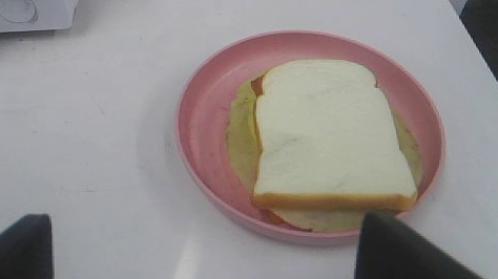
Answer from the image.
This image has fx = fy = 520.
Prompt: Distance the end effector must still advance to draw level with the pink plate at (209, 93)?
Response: The pink plate at (209, 93) is 33.5 centimeters ahead.

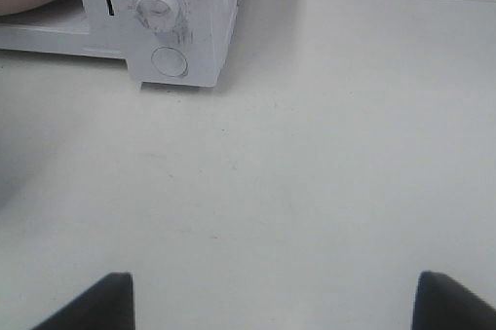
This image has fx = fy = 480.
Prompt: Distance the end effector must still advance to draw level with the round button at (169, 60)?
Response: The round button at (169, 60) is 40.9 centimeters ahead.

